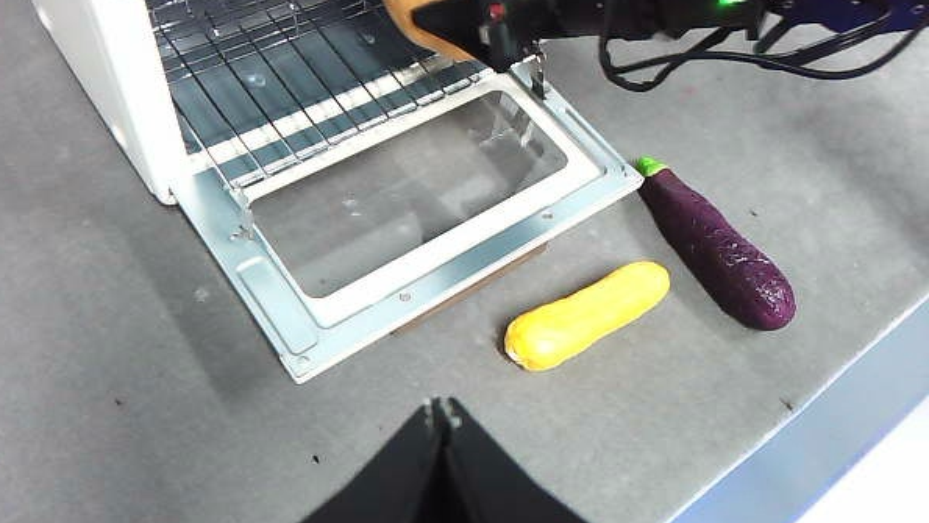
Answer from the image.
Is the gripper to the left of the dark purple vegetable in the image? yes
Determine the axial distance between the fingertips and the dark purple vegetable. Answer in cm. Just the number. 36.2
